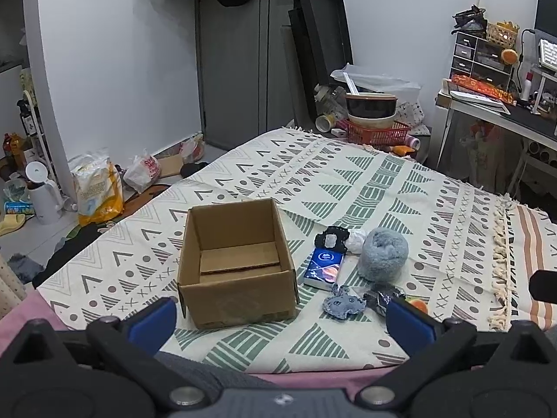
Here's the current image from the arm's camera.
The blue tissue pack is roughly two inches across.
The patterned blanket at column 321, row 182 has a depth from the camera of thirty-one inches.
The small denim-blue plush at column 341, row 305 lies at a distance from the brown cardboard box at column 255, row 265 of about seven inches.
